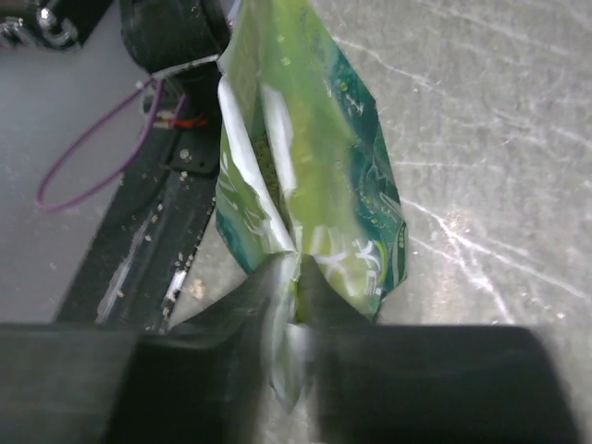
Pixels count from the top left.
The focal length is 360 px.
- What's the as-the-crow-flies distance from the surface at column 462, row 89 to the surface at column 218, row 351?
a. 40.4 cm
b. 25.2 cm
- a. 40.4 cm
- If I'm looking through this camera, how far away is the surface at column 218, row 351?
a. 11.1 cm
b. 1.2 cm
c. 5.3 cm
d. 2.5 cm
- c. 5.3 cm
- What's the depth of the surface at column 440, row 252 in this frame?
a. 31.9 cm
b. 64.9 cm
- a. 31.9 cm
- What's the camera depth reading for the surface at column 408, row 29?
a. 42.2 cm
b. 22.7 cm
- a. 42.2 cm
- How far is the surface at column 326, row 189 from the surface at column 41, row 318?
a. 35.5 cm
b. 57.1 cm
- a. 35.5 cm
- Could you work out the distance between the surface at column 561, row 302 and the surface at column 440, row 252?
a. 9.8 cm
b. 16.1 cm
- a. 9.8 cm
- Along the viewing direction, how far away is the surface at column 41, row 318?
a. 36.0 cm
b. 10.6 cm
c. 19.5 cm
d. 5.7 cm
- a. 36.0 cm
